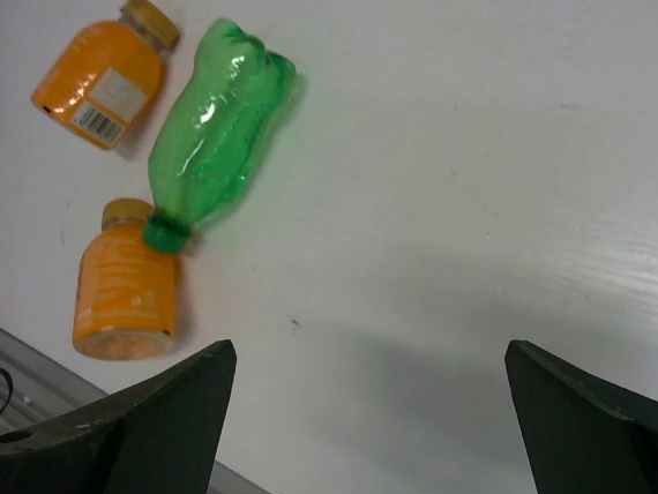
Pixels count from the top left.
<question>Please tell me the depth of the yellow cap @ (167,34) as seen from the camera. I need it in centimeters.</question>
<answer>36.5 cm</answer>
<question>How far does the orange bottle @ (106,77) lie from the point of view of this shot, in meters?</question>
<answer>0.341 m</answer>
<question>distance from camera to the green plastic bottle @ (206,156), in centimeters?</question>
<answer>30.1 cm</answer>
